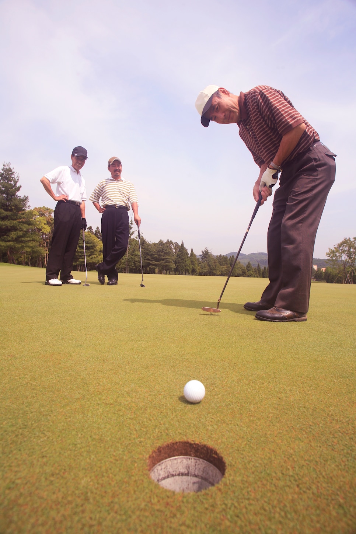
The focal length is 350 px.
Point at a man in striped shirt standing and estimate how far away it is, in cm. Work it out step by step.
Location: (293, 192)
Edges: (259, 85), (306, 319)
Size in the image = sqrt((306 - 259)**2 + (319 - 85)**2) = 239 px
True size ~ 131.8 cm
Distance from the camera = focal length * true size / size in the image = 350 * 131.8 / 239 = 193.0 cm
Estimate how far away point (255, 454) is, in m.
0.781
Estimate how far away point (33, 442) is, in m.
0.797
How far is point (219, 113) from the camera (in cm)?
203.6
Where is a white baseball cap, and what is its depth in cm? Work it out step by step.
Location: (205, 102)
Edges: (202, 124), (209, 85)
Size in the image = sqrt((209 - 202)**2 + (124 - 85)**2) = 40 px
True size ~ 22.7 cm
Distance from the camera = focal length * true size / size in the image = 350 * 22.7 / 40 = 198.6 cm
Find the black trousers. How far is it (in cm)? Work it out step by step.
Location: (297, 226)
Edges: (282, 306), (315, 143)
Size in the image = sqrt((315 - 282)**2 + (306 - 143)**2) = 166 px
True size ~ 91.9 cm
Distance from the camera = focal length * true size / size in the image = 350 * 91.9 / 166 = 193.8 cm
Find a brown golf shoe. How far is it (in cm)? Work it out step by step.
Location: (280, 315)
Edges: (255, 314), (306, 316)
Size in the image = sqrt((306 - 255)**2 + (316 - 314)**2) = 51 px
True size ~ 27.0 cm
Distance from the camera = focal length * true size / size in the image = 350 * 27.0 / 51 = 185.3 cm
